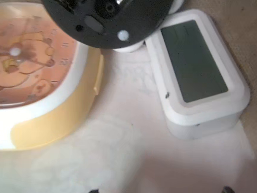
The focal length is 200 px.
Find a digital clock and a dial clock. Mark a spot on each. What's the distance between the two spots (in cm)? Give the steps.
Digital clock: at (196, 72), depth ≈ 13.7 cm
Dial clock: at (9, 76), depth ≈ 13.5 cm
Offset across the image ≈ 12.7 cm
Depth offset = 13.7 − 13.5 = 0.2 cm
Distance = √(offset across the image² + depth offset²) = √(12.7² + 0.2²) = 12.7 cm
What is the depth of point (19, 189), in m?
0.13
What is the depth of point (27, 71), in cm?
13.8
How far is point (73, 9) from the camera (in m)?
0.12
